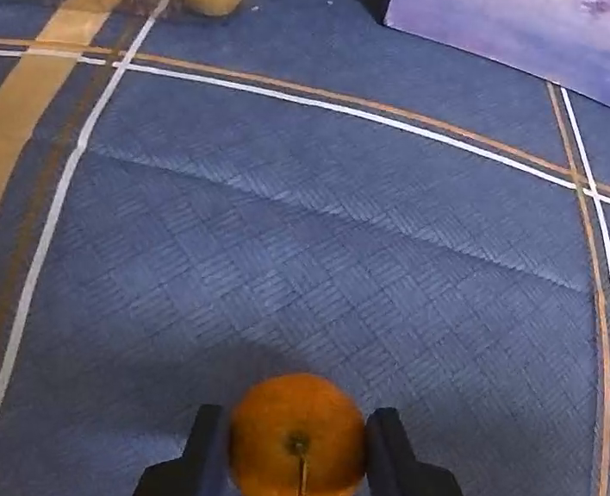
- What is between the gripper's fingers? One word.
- Fruit
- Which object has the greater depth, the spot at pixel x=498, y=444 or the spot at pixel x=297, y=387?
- the spot at pixel x=498, y=444
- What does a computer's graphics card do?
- Renders images for the display
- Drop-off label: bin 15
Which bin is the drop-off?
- The drop-off is bin 15.
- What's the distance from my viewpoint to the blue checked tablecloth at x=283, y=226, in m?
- 0.166 m
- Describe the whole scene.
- A gripper's two dark fingers are on either side of a small orange citrus fruit at the bottom of the view. Beneath it is a blue cloth with a woven-look texture and white and orange-tan stripes. Part of a purple object shows at the top right, and a yellowish item is cut off at the top left.
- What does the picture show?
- It shows a robot gripper with its fingers around an orange citrus fruit over a blue striped tablecloth.
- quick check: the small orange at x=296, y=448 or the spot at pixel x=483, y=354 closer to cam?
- the small orange at x=296, y=448
